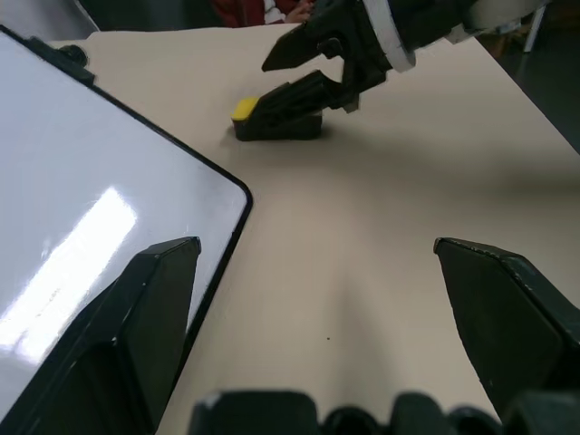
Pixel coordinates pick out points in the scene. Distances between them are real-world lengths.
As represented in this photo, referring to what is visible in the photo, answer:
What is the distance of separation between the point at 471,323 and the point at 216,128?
0.271 m

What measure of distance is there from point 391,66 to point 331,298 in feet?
0.499

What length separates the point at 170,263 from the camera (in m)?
0.080

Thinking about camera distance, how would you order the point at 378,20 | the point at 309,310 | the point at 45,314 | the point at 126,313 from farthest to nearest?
the point at 378,20 → the point at 309,310 → the point at 45,314 → the point at 126,313

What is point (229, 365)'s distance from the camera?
14.6 centimetres

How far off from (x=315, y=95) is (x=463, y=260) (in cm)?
18.6

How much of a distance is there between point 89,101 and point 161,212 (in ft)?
0.245

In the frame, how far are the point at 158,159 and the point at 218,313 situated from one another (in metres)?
0.091

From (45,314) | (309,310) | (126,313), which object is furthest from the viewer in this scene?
(309,310)

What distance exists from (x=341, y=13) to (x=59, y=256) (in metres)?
0.195

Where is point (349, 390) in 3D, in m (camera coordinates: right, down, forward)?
(0.023, 0.065, 0.135)

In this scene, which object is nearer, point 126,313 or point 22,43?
point 126,313

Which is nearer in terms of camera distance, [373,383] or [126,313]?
[126,313]

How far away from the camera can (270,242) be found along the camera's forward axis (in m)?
0.198

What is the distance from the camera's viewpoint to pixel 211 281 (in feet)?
0.565

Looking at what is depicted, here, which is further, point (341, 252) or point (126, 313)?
point (341, 252)

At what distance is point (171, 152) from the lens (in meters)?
0.204

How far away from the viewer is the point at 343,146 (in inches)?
10.53

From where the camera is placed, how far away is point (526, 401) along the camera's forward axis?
50mm

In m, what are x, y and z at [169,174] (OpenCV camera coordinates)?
(-0.065, -0.025, 0.194)

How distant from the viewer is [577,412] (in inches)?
1.90

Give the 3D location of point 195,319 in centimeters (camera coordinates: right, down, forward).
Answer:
(-4.1, 4.4, 15.6)

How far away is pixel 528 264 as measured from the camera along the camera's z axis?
2.89 inches
